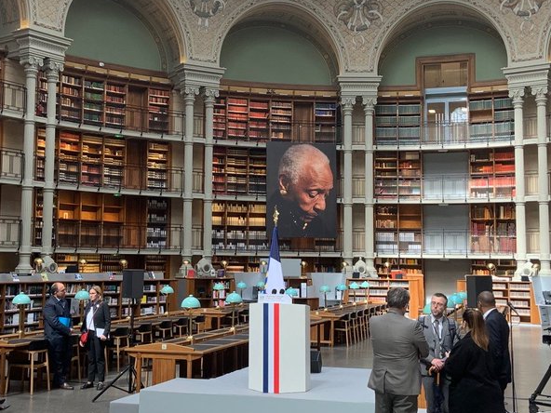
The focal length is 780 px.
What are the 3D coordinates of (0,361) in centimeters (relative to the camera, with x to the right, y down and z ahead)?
(-359, 202, 1009)

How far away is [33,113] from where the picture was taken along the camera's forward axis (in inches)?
710

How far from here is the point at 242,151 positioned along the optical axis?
2273 centimetres

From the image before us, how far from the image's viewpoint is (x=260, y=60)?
23.4 meters

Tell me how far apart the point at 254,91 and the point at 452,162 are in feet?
20.3

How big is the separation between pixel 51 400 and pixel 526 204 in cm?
1592

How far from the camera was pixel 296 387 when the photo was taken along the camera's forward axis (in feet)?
27.1

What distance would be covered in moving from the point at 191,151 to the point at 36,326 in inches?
291

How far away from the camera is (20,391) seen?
399 inches

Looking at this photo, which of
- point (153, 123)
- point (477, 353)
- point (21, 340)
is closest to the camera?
point (477, 353)

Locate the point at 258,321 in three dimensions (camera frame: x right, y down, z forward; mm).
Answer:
(-187, 1214, 8296)

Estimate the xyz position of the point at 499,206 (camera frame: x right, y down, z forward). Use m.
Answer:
(6.36, -0.02, 22.50)

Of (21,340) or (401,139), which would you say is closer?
(21,340)

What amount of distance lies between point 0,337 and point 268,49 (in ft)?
48.7

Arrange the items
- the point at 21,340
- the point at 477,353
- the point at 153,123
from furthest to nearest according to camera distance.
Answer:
the point at 153,123 > the point at 21,340 > the point at 477,353

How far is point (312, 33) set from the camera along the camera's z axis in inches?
923

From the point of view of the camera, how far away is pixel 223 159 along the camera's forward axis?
73.8ft

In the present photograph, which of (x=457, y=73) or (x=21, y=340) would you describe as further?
(x=457, y=73)

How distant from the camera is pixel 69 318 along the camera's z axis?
10914mm

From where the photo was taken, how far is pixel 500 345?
6313 millimetres

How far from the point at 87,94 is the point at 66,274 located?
521cm

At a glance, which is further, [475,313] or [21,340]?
[21,340]

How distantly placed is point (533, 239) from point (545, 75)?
4.45 meters
